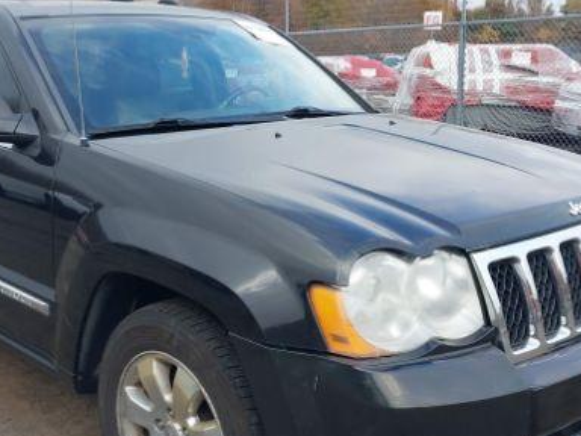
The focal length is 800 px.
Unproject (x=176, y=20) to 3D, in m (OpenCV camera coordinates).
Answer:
(-0.53, -0.91, 3.69)

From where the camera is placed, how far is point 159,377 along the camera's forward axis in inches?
96.6

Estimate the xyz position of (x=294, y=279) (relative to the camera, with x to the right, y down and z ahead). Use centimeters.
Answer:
(1, 16, 208)

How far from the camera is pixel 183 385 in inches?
93.2

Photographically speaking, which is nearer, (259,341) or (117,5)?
(259,341)

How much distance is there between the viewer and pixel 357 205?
2281 millimetres

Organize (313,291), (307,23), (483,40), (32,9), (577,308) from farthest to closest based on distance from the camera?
(307,23), (483,40), (32,9), (577,308), (313,291)

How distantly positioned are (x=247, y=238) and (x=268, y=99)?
147 cm

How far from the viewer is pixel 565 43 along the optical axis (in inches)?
500

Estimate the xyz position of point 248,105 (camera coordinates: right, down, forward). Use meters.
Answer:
(-0.18, -0.48, 3.42)

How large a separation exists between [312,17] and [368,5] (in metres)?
2.34

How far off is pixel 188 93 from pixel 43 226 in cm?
85

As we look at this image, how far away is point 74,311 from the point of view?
8.93 ft

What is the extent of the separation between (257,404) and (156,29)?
6.50 feet

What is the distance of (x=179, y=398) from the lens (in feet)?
7.84

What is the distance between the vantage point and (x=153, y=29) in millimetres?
3509

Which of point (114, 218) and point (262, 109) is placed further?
point (262, 109)

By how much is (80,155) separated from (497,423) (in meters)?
1.59

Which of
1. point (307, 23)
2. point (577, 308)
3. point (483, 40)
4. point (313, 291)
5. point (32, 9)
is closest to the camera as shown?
point (313, 291)

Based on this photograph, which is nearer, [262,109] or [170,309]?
[170,309]

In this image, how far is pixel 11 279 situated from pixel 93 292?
640mm

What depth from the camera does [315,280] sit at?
6.74 feet

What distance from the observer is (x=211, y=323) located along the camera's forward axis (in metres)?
2.30
